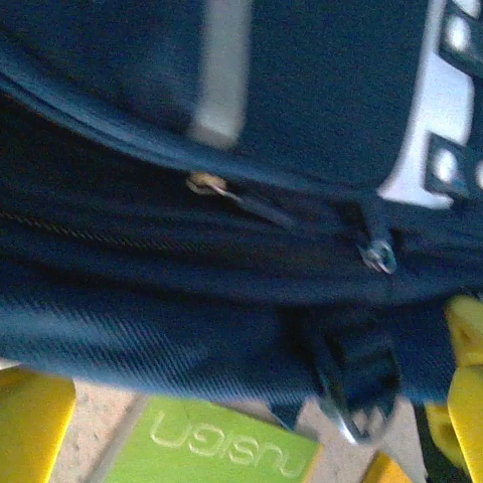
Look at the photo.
Prompt: Is the green notebook at column 184, row 440 positioned to the left or right of the gripper in this frame?
Response: Left.

Prompt: Give the depth of the bag at column 101, row 252 relative to the camera.
Response: 98 mm.

Prompt: vertical distance from gripper axis to the bag at column 101, row 252 (end-effector frame)?
Response: Up 26 mm.

Prompt: What distance along the pointing axis separates the jaws from the green notebook at column 184, row 440?
Response: 50 mm.

Prompt: Which way, up or down in its own camera frame, should the end effector shift to point directly at the green notebook at column 184, row 440?
Response: Down.

